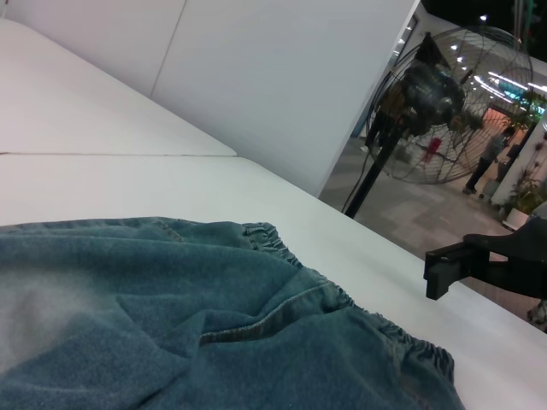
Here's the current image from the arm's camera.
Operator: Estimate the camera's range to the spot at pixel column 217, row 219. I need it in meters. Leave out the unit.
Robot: 0.561
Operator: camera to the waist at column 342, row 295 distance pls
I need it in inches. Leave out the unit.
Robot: 17.8
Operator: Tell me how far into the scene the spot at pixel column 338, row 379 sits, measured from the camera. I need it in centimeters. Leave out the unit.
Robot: 33.9
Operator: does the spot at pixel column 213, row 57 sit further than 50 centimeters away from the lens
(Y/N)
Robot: Y
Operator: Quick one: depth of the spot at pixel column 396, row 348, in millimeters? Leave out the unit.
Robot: 414
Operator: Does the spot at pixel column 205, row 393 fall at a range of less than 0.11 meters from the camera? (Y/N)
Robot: N
